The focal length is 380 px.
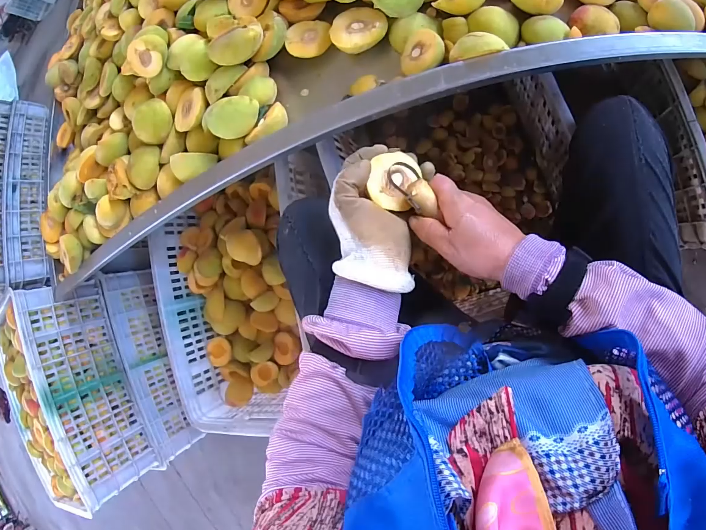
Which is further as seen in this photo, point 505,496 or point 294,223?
point 294,223

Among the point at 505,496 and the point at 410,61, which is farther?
the point at 410,61

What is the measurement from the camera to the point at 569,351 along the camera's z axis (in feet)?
0.89

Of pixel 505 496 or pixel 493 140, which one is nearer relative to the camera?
pixel 505 496

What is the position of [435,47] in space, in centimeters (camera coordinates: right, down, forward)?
(7.0, -21.6, 31.8)

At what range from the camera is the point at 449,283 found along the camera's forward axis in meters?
0.73

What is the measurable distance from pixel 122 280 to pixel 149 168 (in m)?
0.54

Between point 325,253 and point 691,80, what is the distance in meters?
0.64

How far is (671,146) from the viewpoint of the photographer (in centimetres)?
44.8

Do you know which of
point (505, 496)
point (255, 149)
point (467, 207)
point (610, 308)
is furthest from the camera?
point (255, 149)

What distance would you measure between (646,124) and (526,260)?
0.19m

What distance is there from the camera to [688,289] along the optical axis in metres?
0.58

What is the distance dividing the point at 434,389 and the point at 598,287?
16.4 centimetres

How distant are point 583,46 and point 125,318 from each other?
1.02 meters

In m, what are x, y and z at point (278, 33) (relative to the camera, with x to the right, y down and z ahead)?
(-0.096, -0.265, 0.367)

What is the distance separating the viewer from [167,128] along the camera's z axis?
444 millimetres

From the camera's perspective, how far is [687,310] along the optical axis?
0.20 metres

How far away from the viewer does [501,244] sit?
27.3cm

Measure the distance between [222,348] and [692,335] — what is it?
80.8cm

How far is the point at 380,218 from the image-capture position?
1.072ft

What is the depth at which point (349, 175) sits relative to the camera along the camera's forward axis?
325 millimetres

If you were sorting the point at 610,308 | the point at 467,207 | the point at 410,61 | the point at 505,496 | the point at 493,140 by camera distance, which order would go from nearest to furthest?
the point at 505,496, the point at 610,308, the point at 467,207, the point at 410,61, the point at 493,140

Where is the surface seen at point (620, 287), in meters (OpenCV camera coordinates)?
(0.194, 0.012, 0.224)
